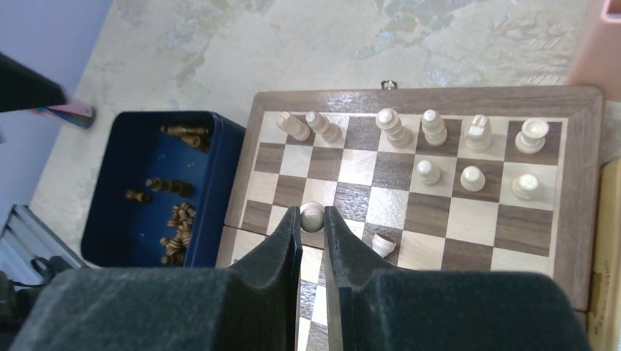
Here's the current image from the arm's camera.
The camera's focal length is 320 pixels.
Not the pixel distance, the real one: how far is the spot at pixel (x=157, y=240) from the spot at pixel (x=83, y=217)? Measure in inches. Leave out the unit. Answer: 7.2
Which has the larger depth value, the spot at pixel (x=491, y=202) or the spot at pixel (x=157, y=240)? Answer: spot at pixel (x=157, y=240)
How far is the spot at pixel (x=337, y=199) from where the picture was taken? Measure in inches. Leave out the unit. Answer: 10.7
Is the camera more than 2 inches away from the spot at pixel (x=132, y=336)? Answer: No
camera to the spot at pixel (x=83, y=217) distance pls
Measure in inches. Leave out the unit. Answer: 19.0
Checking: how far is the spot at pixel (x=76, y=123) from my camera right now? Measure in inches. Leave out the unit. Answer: 20.0
